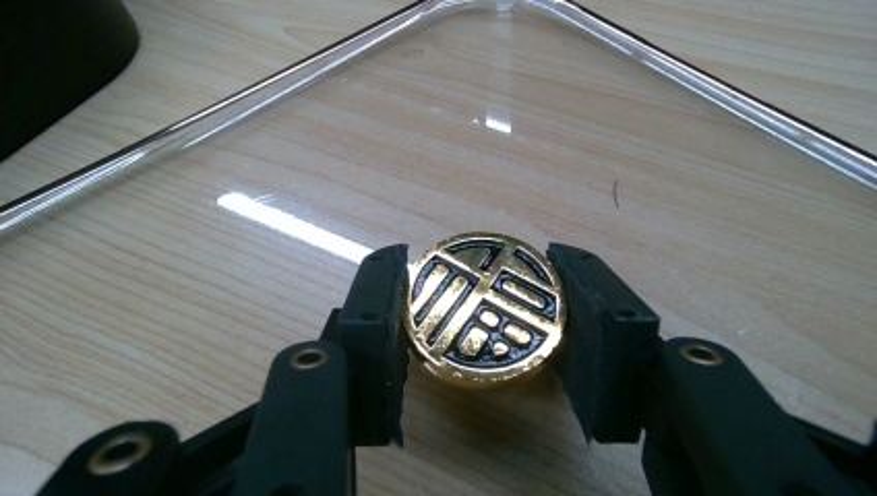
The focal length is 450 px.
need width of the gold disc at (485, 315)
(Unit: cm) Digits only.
2.8
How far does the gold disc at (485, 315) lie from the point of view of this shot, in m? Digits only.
0.081
